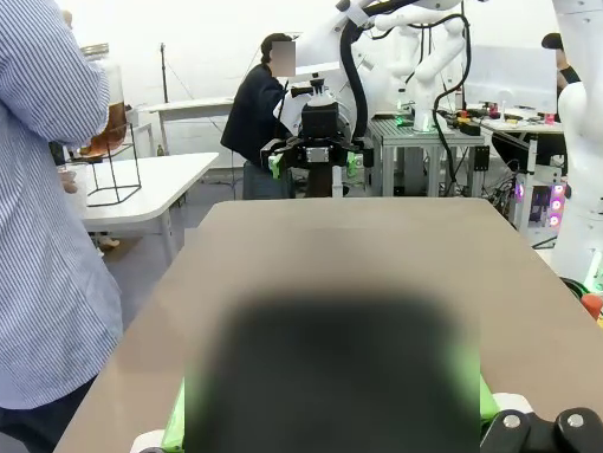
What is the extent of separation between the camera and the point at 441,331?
0.093 metres

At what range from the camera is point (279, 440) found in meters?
0.079

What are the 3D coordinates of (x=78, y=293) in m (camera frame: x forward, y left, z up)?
(0.478, 0.279, -0.080)

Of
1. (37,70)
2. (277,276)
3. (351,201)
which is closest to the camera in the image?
(37,70)

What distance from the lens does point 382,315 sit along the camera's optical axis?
9.7 cm

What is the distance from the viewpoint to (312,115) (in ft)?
1.939

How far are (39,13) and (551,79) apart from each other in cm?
240.2

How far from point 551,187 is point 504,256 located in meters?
2.292

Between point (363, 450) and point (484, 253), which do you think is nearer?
point (363, 450)

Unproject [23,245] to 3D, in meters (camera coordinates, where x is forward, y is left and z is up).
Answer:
(0.408, 0.313, -0.016)

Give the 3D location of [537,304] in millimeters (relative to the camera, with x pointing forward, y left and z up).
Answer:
(495, -310, -100)

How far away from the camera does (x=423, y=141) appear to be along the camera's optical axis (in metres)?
2.308

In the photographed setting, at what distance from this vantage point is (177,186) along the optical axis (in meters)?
1.003

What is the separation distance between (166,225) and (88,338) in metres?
0.521

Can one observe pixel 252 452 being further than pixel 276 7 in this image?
No

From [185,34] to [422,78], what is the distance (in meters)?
2.407

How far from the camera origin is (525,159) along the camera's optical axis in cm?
245.1

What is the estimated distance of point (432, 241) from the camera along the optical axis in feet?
2.226

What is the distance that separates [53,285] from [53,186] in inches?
4.83

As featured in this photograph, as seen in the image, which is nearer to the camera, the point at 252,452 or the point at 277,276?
the point at 252,452

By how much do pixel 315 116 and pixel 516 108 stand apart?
85.42 inches

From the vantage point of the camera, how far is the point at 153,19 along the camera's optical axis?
11.660ft

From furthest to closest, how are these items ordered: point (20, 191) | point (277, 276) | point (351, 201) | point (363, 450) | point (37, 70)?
point (351, 201) → point (277, 276) → point (20, 191) → point (37, 70) → point (363, 450)
